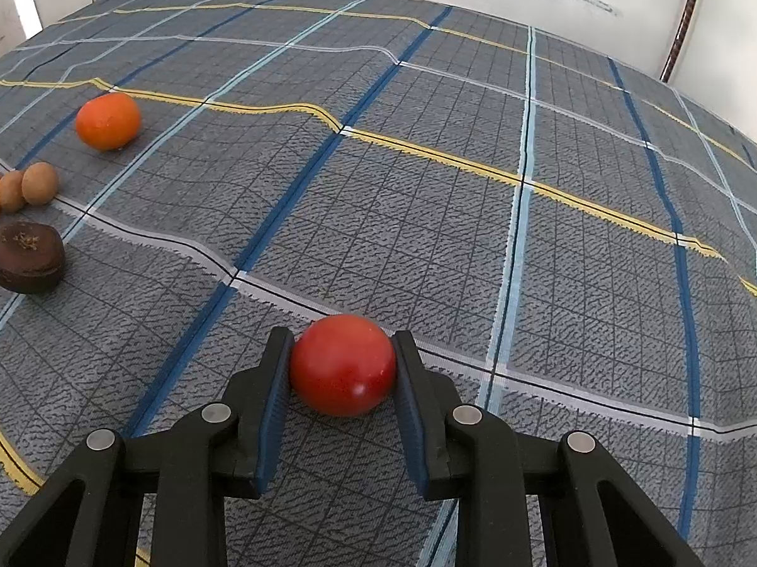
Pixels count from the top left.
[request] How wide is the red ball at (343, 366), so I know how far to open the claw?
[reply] 1 inch
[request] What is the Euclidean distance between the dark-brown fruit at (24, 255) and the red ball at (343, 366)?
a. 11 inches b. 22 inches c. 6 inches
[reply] c. 6 inches
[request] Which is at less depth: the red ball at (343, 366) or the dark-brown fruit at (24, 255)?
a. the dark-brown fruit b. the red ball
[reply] b. the red ball
